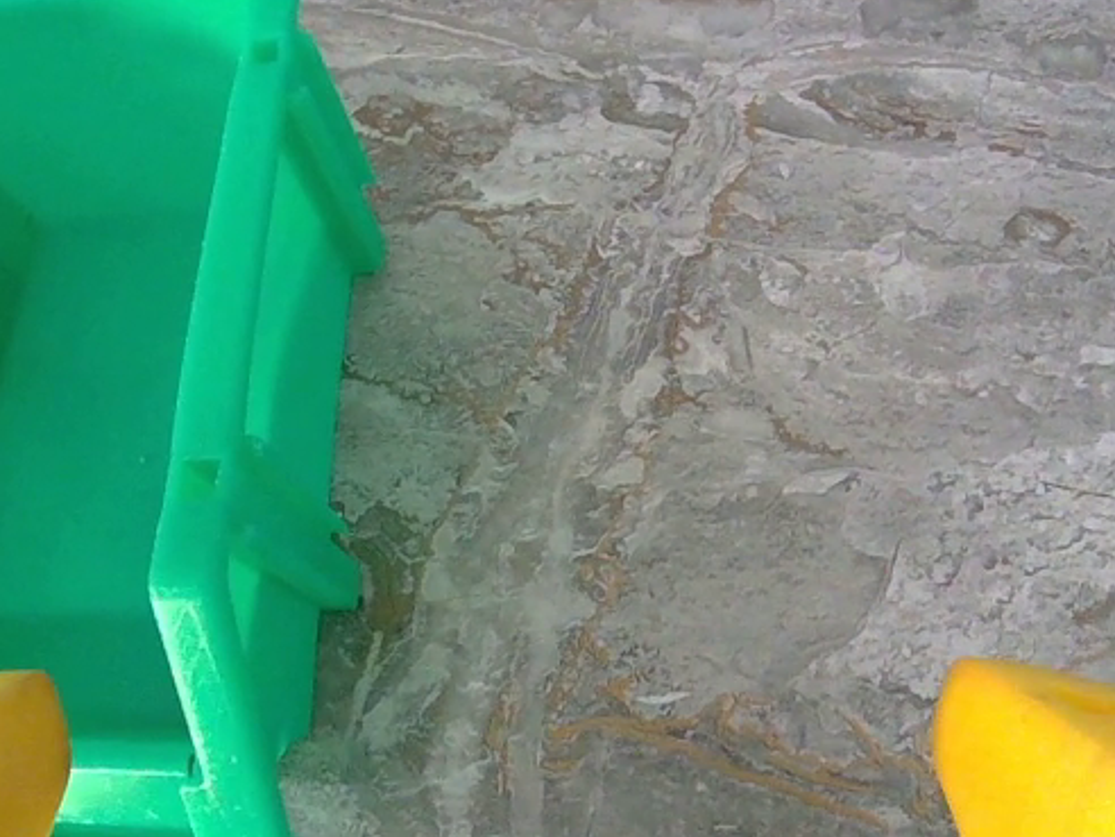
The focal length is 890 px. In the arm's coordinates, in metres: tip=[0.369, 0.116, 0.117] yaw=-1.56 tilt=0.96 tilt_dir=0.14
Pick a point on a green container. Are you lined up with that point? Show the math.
Green container: at (69, 225)
Spot straight below the gripper: (593, 780)
Offset right in the image: about -0.143 m
Offset up in the image: about 0.153 m
Image right, in the arm's axes = (cos(yaw), sin(yaw)) = (cos(-1.56), sin(-1.56)) = (0.011, -1.000)
Image up, in the arm's axes = (-sin(yaw), cos(yaw)) = (1.000, 0.011)
Move = offset right * image right + offset up * image up = -0.143 * (0.011, -1.000) + 0.153 * (1.000, 0.011) = (0.151, 0.145) m
Target = tip + move = (0.369, 0.116) + (0.151, 0.145) = (0.520, 0.261) m
Distance to move = sqrt(0.151^2 + 0.145^2) = 0.209 m
Lined up (within 0.02 m)? 0.209 >= 0.02, so no
